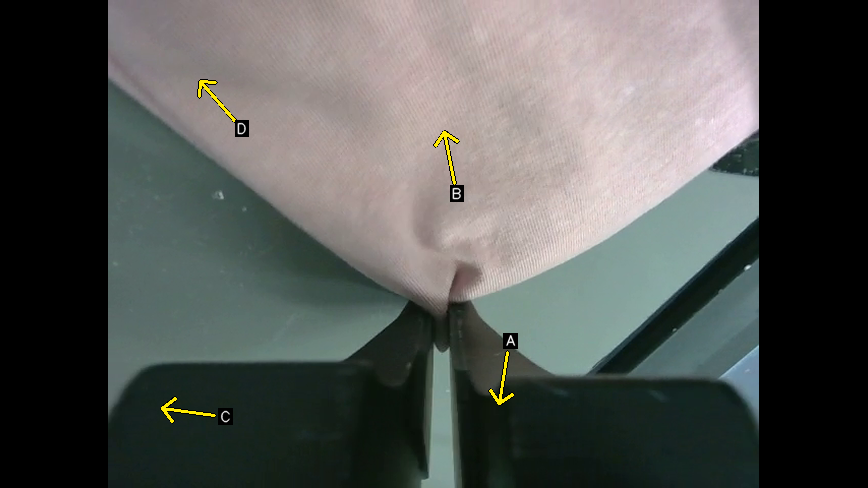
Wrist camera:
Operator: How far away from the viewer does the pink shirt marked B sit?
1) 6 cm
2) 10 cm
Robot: 2
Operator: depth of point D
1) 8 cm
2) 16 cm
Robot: 1
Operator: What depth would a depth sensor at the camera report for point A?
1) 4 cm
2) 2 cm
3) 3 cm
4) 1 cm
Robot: 1
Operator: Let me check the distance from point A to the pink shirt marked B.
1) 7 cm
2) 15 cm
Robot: 1
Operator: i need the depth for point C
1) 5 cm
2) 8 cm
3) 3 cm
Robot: 3
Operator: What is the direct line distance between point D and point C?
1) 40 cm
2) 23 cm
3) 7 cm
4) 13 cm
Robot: 3
